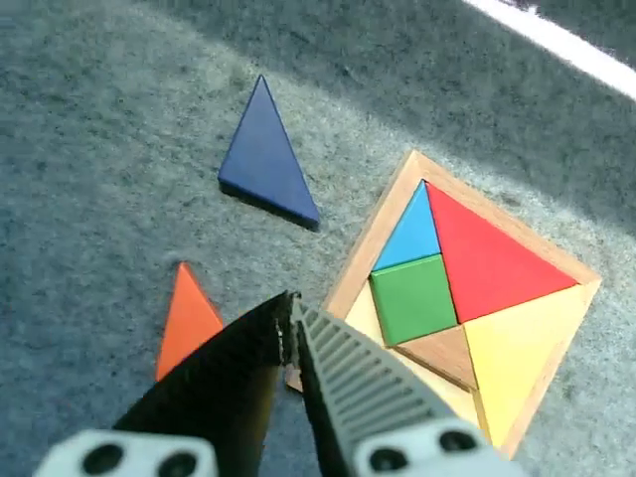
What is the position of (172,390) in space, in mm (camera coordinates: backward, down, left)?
(-90, 30, 29)

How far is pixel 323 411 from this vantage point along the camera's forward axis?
8.8 cm

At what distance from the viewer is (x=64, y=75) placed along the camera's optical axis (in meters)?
0.176

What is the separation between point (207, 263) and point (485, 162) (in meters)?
0.140

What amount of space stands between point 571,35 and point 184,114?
19.4 centimetres

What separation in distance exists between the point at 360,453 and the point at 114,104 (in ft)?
0.543

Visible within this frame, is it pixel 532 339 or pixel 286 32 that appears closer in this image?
pixel 286 32

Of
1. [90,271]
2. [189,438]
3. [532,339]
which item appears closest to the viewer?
[189,438]

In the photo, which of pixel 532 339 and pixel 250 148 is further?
pixel 532 339

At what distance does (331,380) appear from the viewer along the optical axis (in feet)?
0.306

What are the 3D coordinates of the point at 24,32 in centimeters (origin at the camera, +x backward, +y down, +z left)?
(-17.2, -8.0, 11.3)

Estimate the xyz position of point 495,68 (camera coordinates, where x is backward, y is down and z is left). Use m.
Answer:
(-0.218, -0.083, -0.086)

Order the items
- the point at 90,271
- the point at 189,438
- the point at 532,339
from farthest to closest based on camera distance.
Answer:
the point at 532,339, the point at 90,271, the point at 189,438

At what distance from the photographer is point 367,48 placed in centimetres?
20.3

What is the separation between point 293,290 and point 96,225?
0.086 metres

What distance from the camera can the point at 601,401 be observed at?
0.243 metres

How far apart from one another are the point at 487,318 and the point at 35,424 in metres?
0.203

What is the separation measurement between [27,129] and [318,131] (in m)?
0.116

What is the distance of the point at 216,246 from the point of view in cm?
19.4

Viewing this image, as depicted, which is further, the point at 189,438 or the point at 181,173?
the point at 181,173

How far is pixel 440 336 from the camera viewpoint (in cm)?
21.0

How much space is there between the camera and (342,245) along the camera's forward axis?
0.206 metres

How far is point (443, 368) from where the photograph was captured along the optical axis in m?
0.211
